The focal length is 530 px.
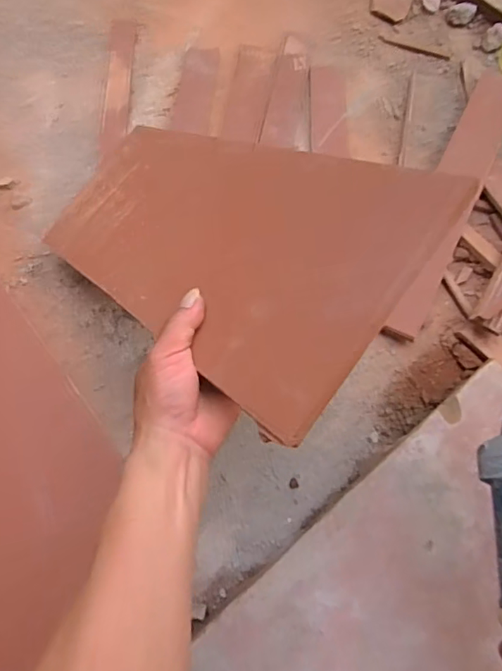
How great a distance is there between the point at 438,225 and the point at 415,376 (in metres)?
0.378

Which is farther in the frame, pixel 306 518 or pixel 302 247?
pixel 306 518

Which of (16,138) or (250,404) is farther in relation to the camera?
(16,138)

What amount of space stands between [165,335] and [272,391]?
0.099 m

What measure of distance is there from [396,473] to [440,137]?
1.751ft

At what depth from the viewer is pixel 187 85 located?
2.797 feet

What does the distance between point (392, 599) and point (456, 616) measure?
0.211 feet

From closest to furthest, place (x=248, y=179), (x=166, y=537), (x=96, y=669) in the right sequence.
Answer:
1. (x=96, y=669)
2. (x=166, y=537)
3. (x=248, y=179)

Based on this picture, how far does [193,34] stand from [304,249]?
718 millimetres

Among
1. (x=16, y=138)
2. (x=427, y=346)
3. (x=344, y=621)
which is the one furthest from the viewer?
(x=16, y=138)

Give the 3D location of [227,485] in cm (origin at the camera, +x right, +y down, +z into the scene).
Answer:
(-2.7, 17.1, 62.3)

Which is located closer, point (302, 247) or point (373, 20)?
point (302, 247)

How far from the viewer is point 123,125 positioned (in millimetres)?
800

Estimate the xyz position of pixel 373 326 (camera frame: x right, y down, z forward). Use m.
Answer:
(0.074, -0.006, 0.322)

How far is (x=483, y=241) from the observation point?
743 millimetres

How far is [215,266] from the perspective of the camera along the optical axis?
438 millimetres

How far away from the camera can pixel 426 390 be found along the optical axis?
67.7cm

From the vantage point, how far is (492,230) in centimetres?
76.6

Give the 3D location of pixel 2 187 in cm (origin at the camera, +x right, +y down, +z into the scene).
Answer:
(-36.8, -22.0, 75.4)

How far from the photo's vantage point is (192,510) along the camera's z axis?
14.41 inches

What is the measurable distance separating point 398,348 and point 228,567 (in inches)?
13.24

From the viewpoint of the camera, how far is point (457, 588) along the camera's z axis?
0.568 m

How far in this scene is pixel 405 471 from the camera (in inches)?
23.53
